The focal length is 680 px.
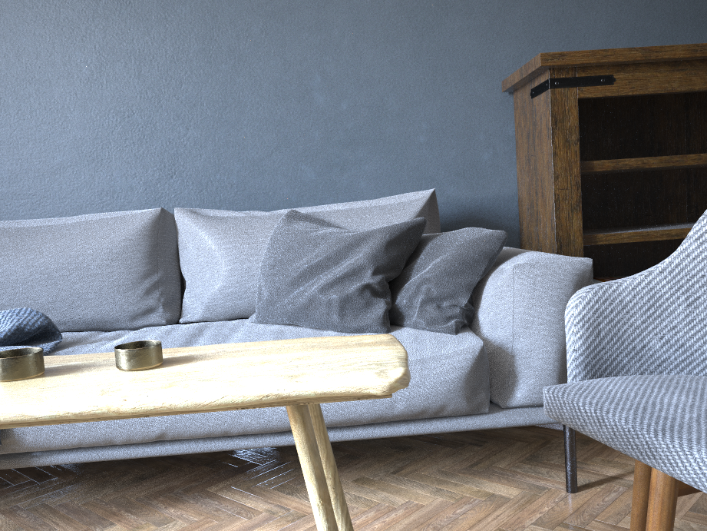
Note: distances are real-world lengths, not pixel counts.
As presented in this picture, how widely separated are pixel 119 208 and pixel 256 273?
71 cm

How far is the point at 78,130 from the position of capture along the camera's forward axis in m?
2.46

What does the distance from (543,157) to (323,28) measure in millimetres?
917

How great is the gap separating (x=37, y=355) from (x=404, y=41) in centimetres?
190

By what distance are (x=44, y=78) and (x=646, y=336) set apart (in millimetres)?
2176

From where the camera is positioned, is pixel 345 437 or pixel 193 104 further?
pixel 193 104

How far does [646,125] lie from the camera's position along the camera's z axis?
2.49 meters

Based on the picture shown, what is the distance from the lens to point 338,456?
2.07 meters

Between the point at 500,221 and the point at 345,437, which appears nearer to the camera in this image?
the point at 345,437

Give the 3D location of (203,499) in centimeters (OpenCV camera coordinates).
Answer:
(-40, 63, 182)

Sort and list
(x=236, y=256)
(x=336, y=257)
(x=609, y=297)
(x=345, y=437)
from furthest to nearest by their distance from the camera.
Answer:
(x=236, y=256), (x=336, y=257), (x=345, y=437), (x=609, y=297)

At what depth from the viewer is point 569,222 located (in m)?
2.12

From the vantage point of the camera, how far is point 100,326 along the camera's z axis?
215cm

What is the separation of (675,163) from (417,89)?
0.91 m

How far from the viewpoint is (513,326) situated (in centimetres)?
169

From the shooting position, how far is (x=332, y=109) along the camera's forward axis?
248 cm

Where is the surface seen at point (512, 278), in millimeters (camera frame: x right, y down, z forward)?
(393, 32, 1679)

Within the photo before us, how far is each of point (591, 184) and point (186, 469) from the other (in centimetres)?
171

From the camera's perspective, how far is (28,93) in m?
2.44

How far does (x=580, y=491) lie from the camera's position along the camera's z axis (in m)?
1.71

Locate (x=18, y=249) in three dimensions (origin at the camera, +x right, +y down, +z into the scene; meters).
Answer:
(-1.04, -0.05, 2.12)

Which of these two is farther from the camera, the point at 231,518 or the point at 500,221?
the point at 500,221

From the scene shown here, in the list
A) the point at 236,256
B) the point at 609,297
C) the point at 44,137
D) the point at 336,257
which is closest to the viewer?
the point at 609,297
